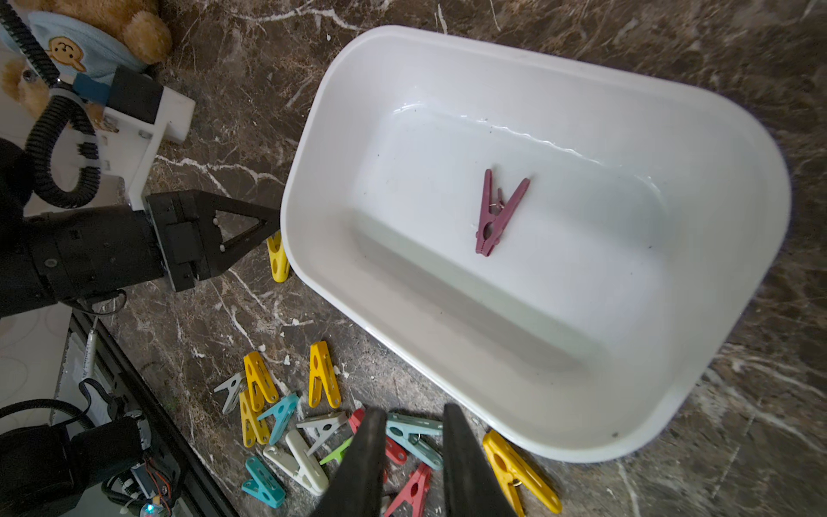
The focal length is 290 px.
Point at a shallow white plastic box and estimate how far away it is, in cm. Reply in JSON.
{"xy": [570, 332], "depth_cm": 18.6}
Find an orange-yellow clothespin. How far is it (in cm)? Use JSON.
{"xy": [323, 378], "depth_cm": 26.2}
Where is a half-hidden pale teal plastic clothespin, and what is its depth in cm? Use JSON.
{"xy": [406, 428], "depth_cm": 22.6}
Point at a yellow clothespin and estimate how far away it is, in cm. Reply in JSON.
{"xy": [509, 465], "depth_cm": 19.3}
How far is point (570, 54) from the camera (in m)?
0.19
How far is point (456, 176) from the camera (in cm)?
22.0
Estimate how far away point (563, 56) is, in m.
0.19
